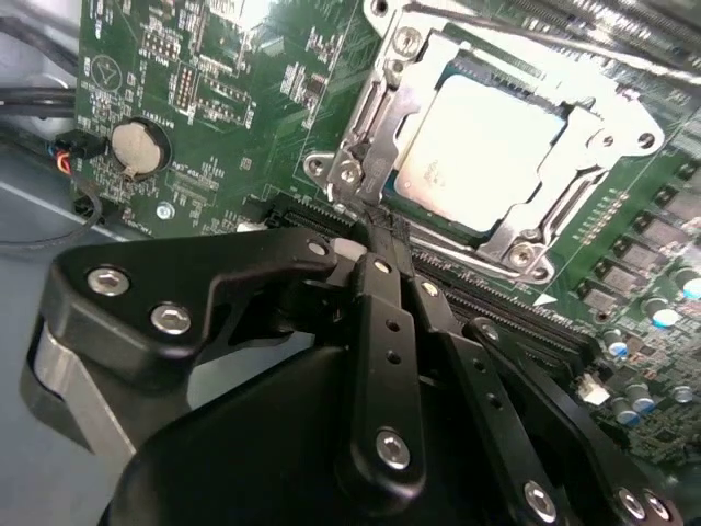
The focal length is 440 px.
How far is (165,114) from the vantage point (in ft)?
0.533

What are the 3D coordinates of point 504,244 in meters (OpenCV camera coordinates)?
(0.056, -0.006, 0.156)

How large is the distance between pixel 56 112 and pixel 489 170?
0.578 feet

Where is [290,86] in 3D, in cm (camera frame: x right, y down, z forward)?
(-2.0, -6.0, 14.9)

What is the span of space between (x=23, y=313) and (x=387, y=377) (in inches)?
5.12

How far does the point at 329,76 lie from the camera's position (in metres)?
0.145

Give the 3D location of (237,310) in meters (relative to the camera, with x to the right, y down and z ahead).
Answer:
(-0.024, 0.011, 0.093)

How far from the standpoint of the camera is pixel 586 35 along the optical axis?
4.94 inches

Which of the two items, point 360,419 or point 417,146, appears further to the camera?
point 417,146

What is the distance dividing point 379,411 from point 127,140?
14.8 cm

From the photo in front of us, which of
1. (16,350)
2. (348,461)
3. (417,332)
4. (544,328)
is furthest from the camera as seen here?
(544,328)

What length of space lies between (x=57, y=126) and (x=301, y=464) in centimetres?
19.7

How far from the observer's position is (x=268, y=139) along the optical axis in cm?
16.0

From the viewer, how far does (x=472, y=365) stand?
9.2 cm

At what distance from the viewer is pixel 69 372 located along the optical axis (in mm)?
69

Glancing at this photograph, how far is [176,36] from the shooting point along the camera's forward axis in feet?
0.487

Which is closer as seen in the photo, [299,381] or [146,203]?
[299,381]

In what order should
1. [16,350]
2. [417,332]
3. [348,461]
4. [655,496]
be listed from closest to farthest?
1. [348,461]
2. [655,496]
3. [417,332]
4. [16,350]

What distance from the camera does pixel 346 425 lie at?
6.5 centimetres

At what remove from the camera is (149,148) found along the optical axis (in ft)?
0.537

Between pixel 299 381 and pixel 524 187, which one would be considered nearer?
pixel 299 381

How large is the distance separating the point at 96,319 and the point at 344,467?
0.138ft

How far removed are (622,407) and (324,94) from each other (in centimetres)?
17.5
